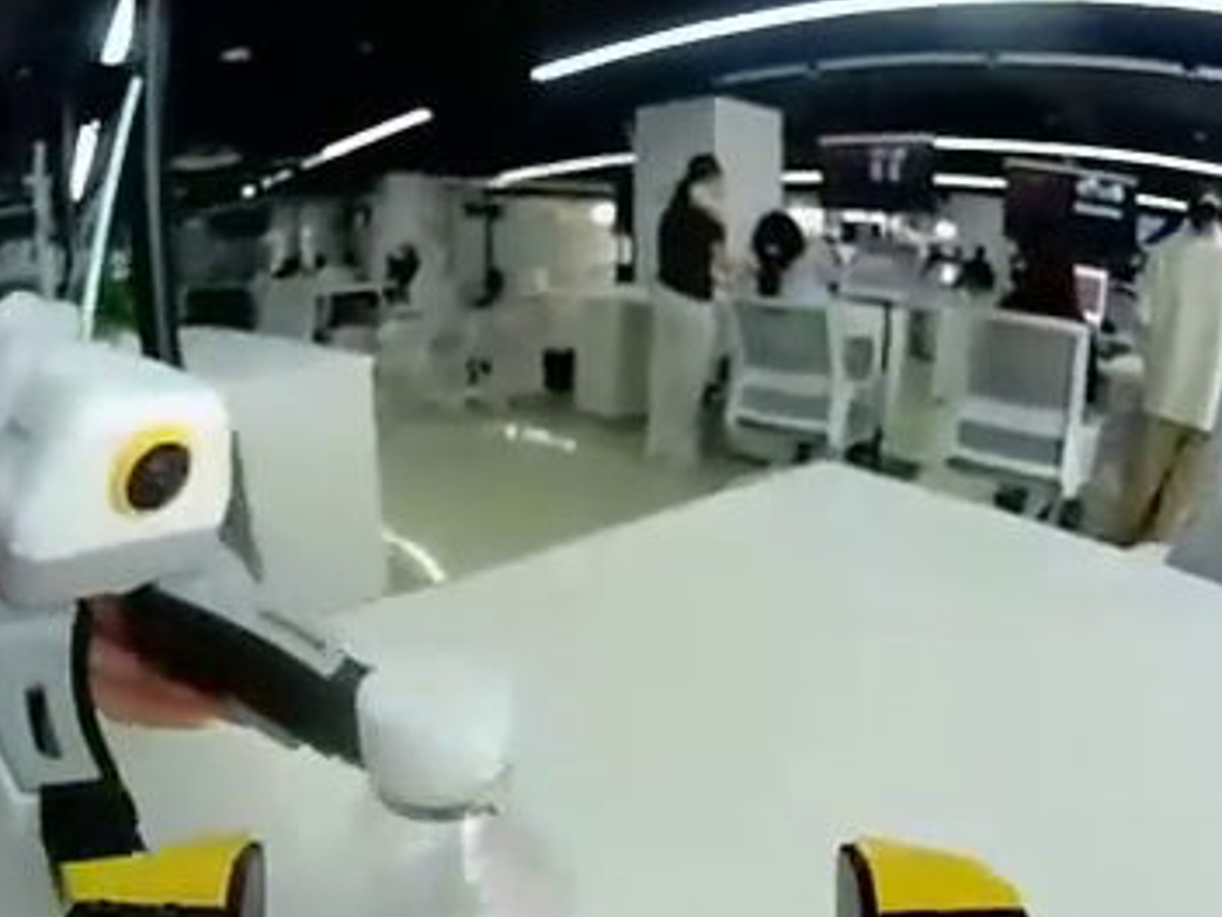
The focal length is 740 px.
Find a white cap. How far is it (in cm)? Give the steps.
Pixel: (435, 717)
Opposite edges: (362, 734), (508, 734)
Apparent span = 508 − 362 = 146 px
Actual span ≈ 3.0 cm
Distance = focal length × actual span ÷ apparent span = 740 × 3.0 ÷ 146 = 15.2 cm
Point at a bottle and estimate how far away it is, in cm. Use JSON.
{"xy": [473, 897], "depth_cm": 14.8}
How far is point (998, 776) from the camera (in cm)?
33.2
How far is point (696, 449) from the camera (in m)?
3.427
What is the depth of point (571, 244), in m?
5.321
